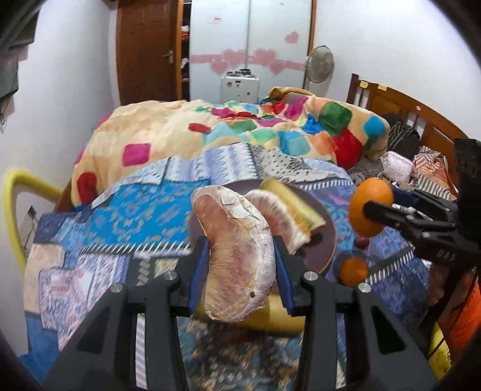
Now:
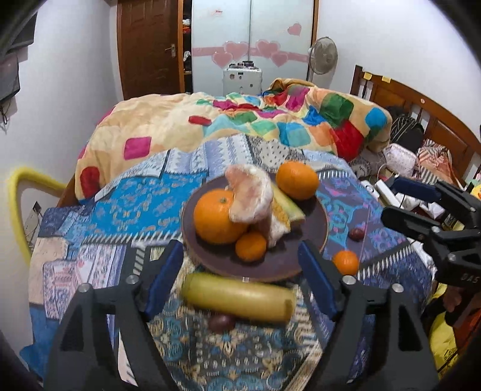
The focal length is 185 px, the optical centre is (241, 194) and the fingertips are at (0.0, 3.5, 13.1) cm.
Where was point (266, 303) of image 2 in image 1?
[283, 313]
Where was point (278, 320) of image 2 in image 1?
[293, 330]
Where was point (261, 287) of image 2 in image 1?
[276, 297]
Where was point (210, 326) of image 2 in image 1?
[224, 339]
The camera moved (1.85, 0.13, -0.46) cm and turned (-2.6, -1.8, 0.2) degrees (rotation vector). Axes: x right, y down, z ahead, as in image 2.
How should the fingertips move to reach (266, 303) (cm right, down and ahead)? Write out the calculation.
In image 1: (283, 313)
Lens distortion: too large to triangulate
Depth ≈ 14.0 cm
Right of the camera ≈ 2.2 cm
Down from the camera ≈ 9.5 cm
From the fingertips = (right, down, depth) − fingertips = (2.2, 9.5, 14.0) − (0.0, 3.5, 13.1) = (2.2, 6.0, 0.9) cm
Between the fingers? no
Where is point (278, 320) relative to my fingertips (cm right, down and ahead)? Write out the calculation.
In image 1: (293, 330)
Lens distortion: too large to triangulate
Depth ≈ 13.6 cm
Right of the camera ≈ 3.3 cm
Down from the camera ≈ 11.4 cm
From the fingertips = (right, down, depth) − fingertips = (3.3, 11.4, 13.6) − (0.0, 3.5, 13.1) = (3.3, 7.9, 0.5) cm
Between the fingers? no
